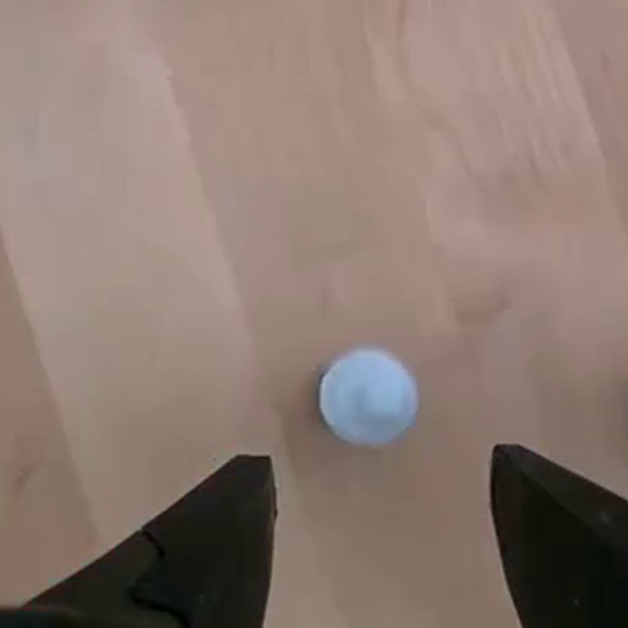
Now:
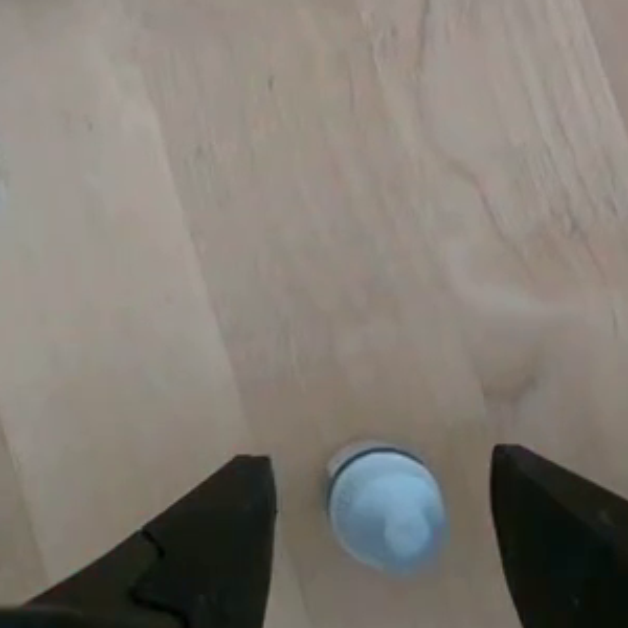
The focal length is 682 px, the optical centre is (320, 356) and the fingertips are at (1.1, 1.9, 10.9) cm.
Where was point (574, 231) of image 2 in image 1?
[533, 171]
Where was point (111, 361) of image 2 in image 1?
[133, 290]
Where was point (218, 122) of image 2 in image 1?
[226, 85]
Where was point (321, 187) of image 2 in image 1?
[316, 138]
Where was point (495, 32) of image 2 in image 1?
[469, 9]
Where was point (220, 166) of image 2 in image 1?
[228, 122]
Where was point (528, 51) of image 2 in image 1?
[497, 23]
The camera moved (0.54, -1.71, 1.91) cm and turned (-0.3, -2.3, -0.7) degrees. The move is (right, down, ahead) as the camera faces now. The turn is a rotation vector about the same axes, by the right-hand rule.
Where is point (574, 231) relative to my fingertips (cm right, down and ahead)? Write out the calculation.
In image 1: (533, 171)
Lens distortion: small
Without the rotation = (533, 171) rotated by (0.3, 2.3, 0.7) degrees = (566, 167)
Shift in y = 167 - 231 = -64 px
Pixels from centre = 167 - 356 = -189 px
Depth = (focal length * move down - pixels from centre * move ahead) / shift = (682 * (-1.71) - (-189) * 1.91) / (-64) = (-1166.22 - (-360.99)) / (-64) = -805.23 / (-64) = 12.6 cm
Right of the camera = (x - centre x) * depth / focal length = (574 - 320) * 12.6 / 682 = 4.7 cm
Down from the camera = (y - centre y) * depth / focal length = (231 - 356) * 12.6 / 682 = -2.3 cm
Offset = (right, down, depth) - fingertips = (4.7, -2.3, 12.6) - (1.1, 1.9, 10.9) = (3.6, -4.2, 1.7) cm
Would closing now pinch that exact spot? no
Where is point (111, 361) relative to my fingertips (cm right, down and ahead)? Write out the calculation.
In image 1: (133, 290)
Lens distortion: small
Without the rotation = (133, 290) rotated by (0.3, 2.3, 0.7) degrees = (163, 285)
Shift in y = 285 - 361 = -76 px
Pixels from centre = 285 - 356 = -71 px
Depth = (focal length * move down - pixels from centre * move ahead) / shift = (682 * (-1.71) - (-71) * 1.91) / (-76) = (-1166.22 - (-135.61)) / (-76) = -1030.61 / (-76) = 13.6 cm
Right of the camera = (x - centre x) * depth / focal length = (111 - 320) * 13.6 / 682 = -4.2 cm
Down from the camera = (y - centre y) * depth / focal length = (361 - 356) * 13.6 / 682 = 0.1 cm
Offset = (right, down, depth) - fingertips = (-4.2, 0.1, 13.6) - (1.1, 1.9, 10.9) = (-5.3, -1.8, 2.7) cm
Would closing now pinch that exact spot? no
